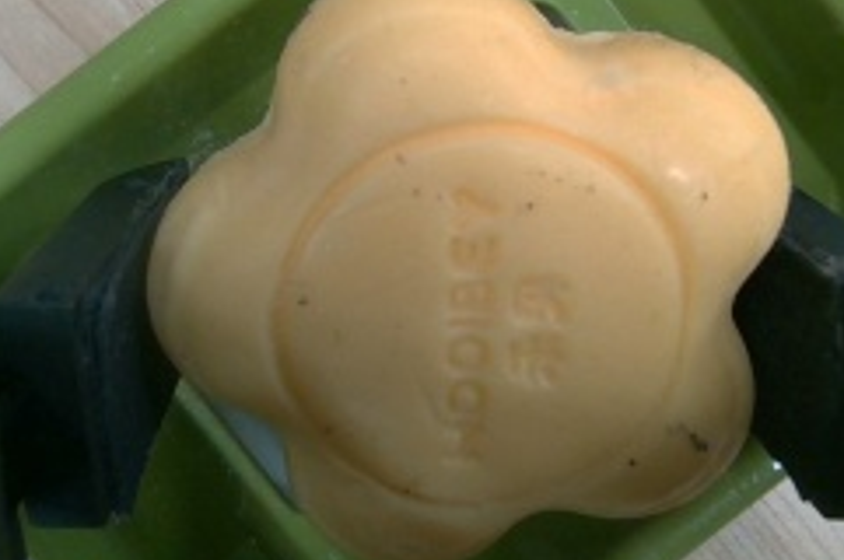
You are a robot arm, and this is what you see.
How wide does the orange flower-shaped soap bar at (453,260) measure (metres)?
0.058
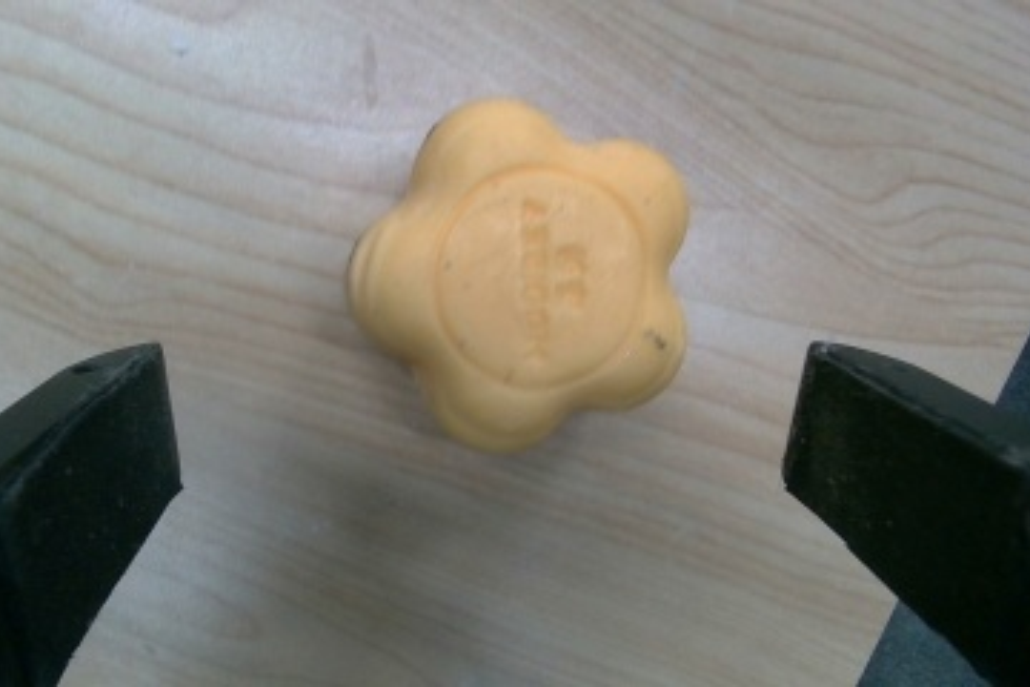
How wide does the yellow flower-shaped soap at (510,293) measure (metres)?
0.059
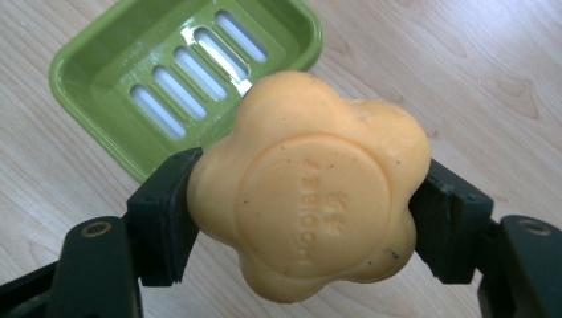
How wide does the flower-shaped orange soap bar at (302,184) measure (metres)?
0.060
